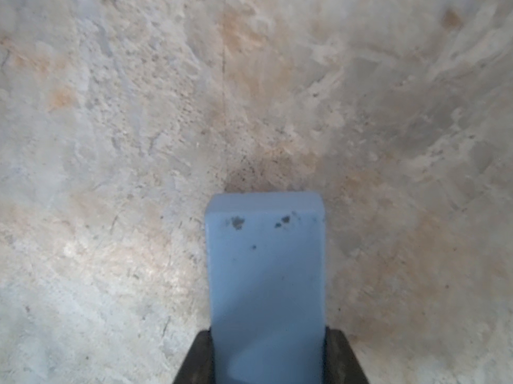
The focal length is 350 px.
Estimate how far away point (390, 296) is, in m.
0.105
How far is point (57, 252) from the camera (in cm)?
10.6
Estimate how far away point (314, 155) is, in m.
0.098
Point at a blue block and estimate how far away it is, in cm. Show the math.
Pixel: (263, 229)
Edges: (211, 317), (324, 315)
Size in pixels = sqrt((324 - 211)^2 + (317 - 315)^2) = 113 px
Actual size ≈ 2.7 cm
Distance from the camera = focal length * actual size / size in pixels = 350 * 2.7 / 113 = 8.4 cm
